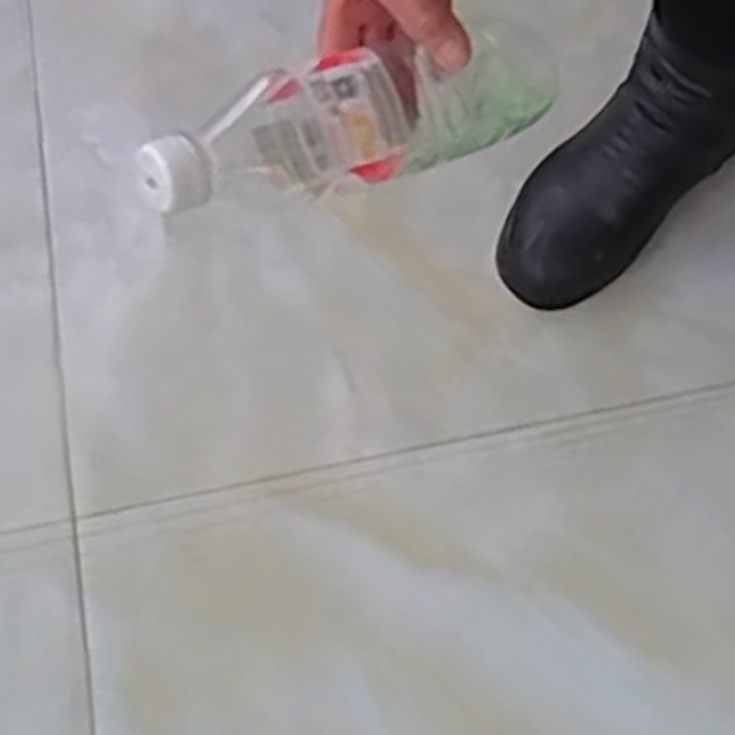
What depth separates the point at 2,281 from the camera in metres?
0.789

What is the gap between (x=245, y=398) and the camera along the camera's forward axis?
0.740m

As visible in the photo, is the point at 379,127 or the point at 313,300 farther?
the point at 313,300

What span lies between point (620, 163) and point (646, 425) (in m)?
0.174

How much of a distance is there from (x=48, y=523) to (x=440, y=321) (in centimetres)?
28.5

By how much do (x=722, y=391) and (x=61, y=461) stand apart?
0.426 metres

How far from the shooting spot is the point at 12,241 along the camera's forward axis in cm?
80.5

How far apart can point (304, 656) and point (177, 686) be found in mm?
74

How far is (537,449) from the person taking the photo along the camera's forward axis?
70.7 cm

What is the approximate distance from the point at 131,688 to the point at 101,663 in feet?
0.077

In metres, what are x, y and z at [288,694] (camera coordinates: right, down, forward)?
(-0.045, 0.188, 0.649)

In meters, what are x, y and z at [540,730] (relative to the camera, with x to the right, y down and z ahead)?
(0.099, 0.207, 0.637)

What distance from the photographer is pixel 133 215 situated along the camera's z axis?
802mm

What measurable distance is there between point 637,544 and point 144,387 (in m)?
0.331

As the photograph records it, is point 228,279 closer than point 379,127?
No

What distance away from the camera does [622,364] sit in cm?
73.4

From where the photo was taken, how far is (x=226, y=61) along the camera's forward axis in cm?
84.4

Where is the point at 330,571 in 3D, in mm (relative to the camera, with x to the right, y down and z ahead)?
(-22, 123, 678)

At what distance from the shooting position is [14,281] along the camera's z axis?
0.788 metres

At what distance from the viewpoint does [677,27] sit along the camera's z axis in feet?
2.049

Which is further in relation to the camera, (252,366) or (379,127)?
(252,366)
